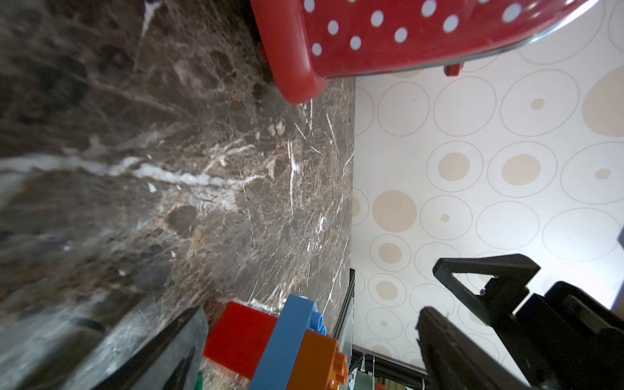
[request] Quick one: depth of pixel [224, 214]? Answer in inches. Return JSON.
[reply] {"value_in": 5.5}
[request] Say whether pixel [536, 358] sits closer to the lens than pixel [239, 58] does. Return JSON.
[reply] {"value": false}
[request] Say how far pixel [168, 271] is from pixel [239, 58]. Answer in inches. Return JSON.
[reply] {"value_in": 4.9}
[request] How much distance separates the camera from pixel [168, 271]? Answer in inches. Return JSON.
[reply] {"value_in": 4.2}
